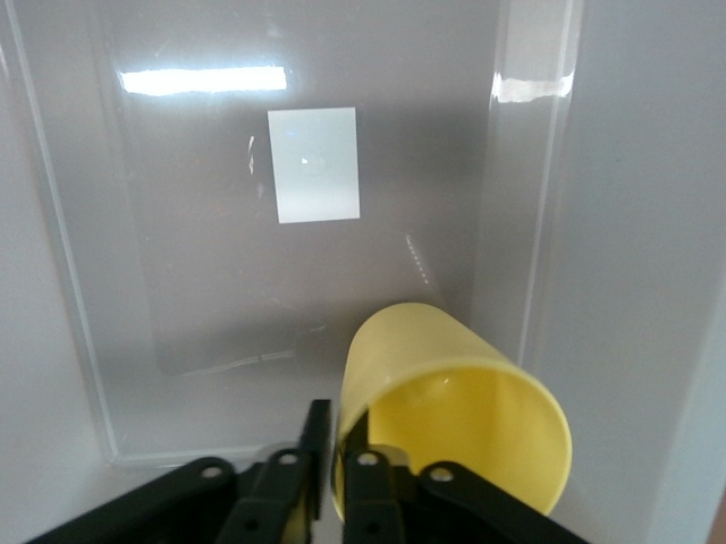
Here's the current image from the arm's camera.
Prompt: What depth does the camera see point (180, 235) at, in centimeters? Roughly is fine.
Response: 19 centimeters.

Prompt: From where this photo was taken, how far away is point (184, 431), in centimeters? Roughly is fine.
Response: 22 centimeters.

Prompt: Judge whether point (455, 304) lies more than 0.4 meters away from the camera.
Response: No.

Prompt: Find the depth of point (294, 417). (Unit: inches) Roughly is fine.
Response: 9 inches.

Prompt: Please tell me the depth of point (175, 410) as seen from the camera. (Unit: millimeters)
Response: 219 millimeters.

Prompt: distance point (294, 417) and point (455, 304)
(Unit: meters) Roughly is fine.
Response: 0.10 meters.

